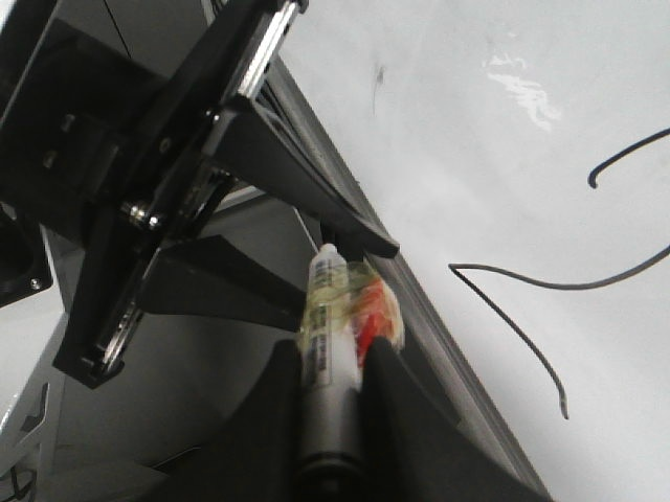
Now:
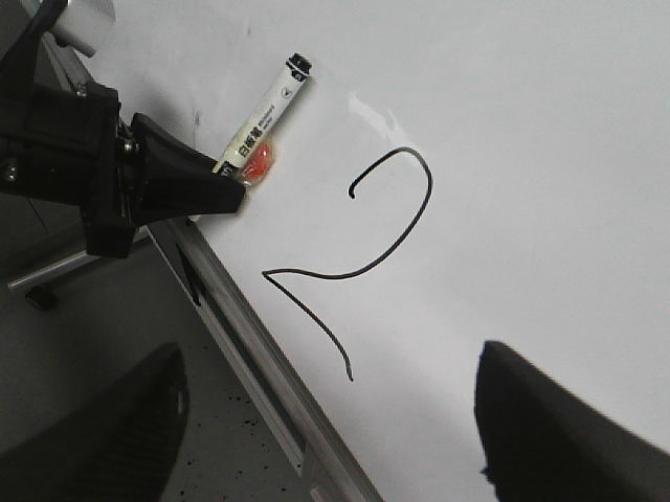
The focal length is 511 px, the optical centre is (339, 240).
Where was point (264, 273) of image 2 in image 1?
[451, 266]
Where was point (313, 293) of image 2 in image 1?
[519, 301]
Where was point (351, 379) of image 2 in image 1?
[565, 416]
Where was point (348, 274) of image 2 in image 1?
[574, 285]
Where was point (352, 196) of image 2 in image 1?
[593, 185]
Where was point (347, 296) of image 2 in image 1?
[570, 313]
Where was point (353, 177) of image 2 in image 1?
[598, 160]
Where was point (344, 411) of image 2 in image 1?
[552, 454]
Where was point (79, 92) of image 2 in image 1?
moved
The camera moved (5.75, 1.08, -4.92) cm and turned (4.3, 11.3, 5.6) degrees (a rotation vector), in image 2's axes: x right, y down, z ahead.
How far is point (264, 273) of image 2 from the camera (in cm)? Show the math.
Match in image 1: (451, 266)
Lens distortion: small
Without the rotation = (451, 266) rotated by (-4.3, -11.3, -5.6) degrees = (353, 298)
Shift in x = 353 - 264 = 89 px
Pixels from centre = 353 - 339 = 14 px
Depth = (focal length * move right - pixels from centre * move ahead) / shift = (511 * 5.75 - 14 * (-4.92)) / 89 = (2938.25 - (-68.88)) / 89 = 3007.13 / 89 = 33.8 cm
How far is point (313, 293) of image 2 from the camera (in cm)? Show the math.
Match in image 1: (519, 301)
Lens distortion: small
Without the rotation = (519, 301) rotated by (-4.3, -11.3, -5.6) degrees = (420, 324)
Shift in x = 420 - 313 = 107 px
Pixels from centre = 420 - 339 = 81 px
Depth = (focal length * move right - pixels from centre * move ahead) / shift = (511 * 5.75 - 81 * (-4.92)) / 107 = (2938.25 - (-398.52)) / 107 = 3336.77 / 107 = 31.2 cm
